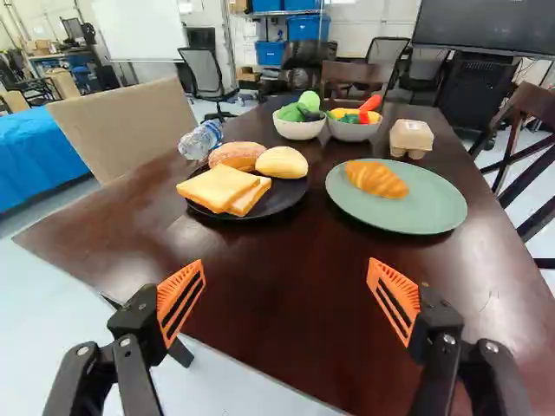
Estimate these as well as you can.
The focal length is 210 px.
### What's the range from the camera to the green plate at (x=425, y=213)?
It's 36.6 cm away.

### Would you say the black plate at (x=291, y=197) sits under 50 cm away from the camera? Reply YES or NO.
YES

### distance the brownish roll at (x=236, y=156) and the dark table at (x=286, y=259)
Just about 27.1 cm.

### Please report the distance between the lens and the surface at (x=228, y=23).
Looks like 321.7 cm.

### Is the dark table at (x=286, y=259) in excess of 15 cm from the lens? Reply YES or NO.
YES

